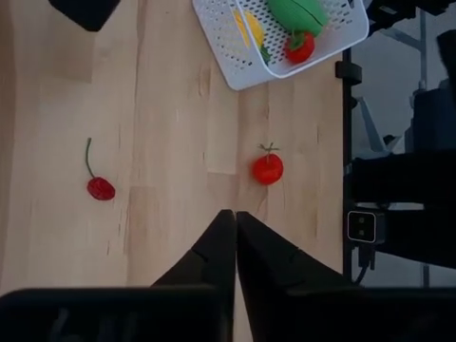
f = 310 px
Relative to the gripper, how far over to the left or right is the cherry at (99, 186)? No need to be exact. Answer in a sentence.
The off-center distance of the cherry at (99, 186) from the gripper centerline is 0.12 metres to the left.
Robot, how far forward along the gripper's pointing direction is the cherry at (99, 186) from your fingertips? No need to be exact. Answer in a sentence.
Moving straight along its axis, the tool tip reaches the level of the cherry at (99, 186) after 0.19 metres.
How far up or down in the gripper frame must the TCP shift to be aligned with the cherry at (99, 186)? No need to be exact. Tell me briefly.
It's 0.06 metres down.
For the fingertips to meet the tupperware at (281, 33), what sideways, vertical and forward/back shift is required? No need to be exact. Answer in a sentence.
In the end effector's own frame, reaching the tupperware at (281, 33) takes a move of 0.09 metres to the right, 0.09 metres up and 0.37 metres forward.
